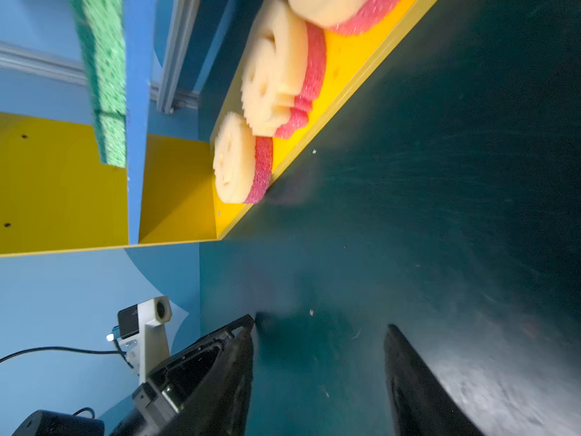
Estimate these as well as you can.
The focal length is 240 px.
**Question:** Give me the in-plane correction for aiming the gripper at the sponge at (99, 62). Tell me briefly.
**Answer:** Correction is 4.5 inches left and 3.5 inches up.

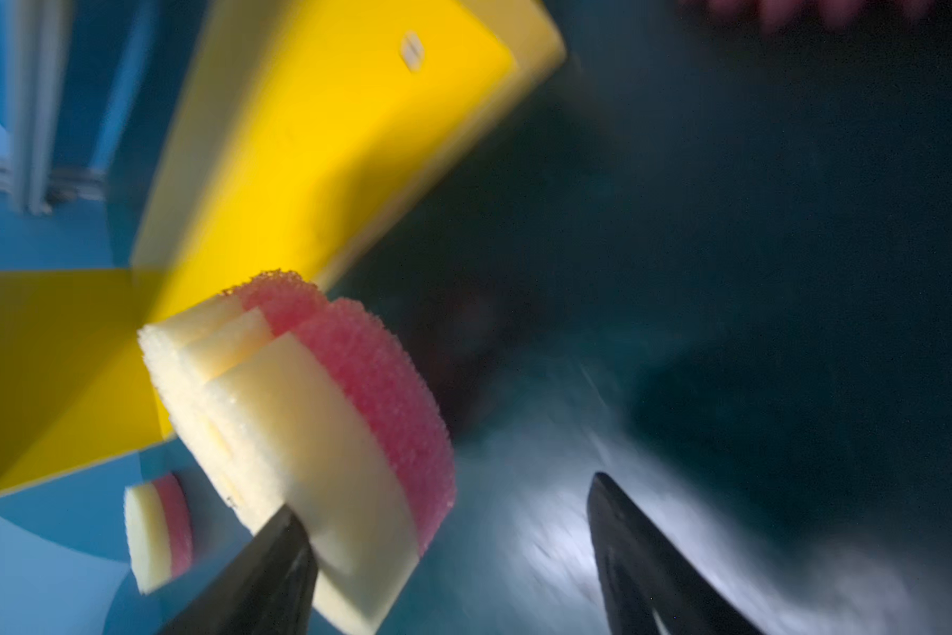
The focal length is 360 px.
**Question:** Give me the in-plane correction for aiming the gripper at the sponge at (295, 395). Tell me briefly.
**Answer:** Correction is 1.3 inches left and 1.2 inches up.

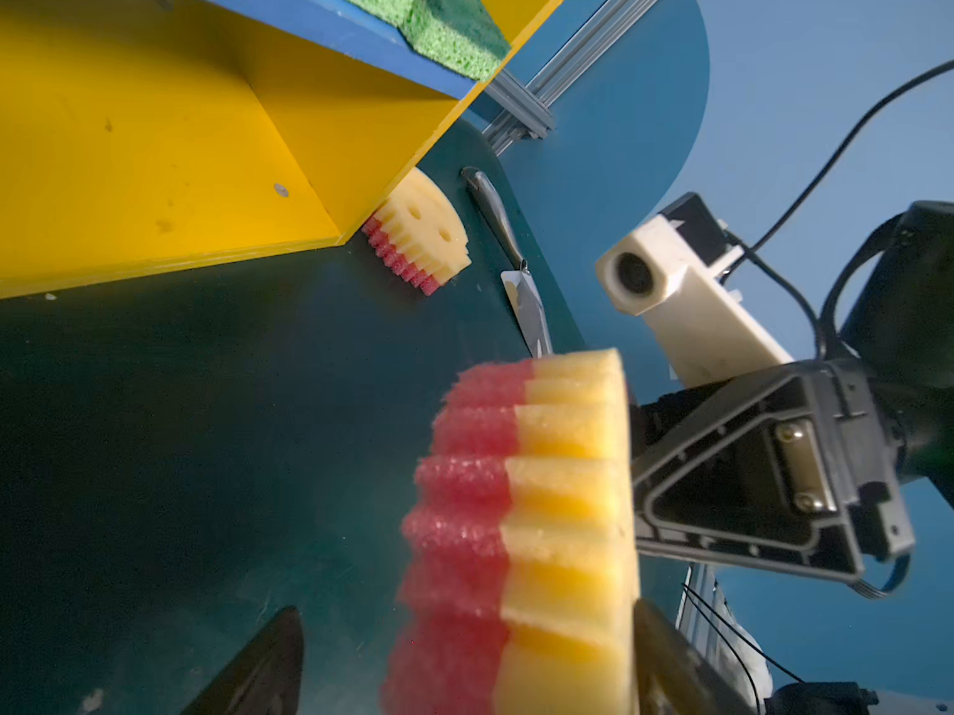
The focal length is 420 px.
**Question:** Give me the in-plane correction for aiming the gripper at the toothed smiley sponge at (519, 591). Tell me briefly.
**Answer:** Correction is 0.4 inches right and 0.7 inches up.

